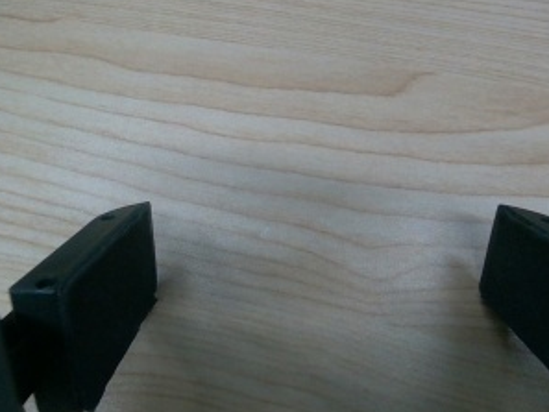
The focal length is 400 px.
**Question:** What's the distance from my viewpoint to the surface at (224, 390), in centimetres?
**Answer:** Approximately 9.1 centimetres.

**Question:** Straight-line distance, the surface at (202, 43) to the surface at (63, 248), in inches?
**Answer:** Approximately 3.9 inches.

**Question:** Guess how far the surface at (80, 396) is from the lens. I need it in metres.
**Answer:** Approximately 0.063 metres.

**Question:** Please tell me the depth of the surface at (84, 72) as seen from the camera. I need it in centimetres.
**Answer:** Approximately 13.7 centimetres.

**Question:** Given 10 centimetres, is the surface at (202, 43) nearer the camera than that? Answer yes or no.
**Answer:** No.

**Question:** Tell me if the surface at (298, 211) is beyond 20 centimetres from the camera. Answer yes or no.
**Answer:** No.

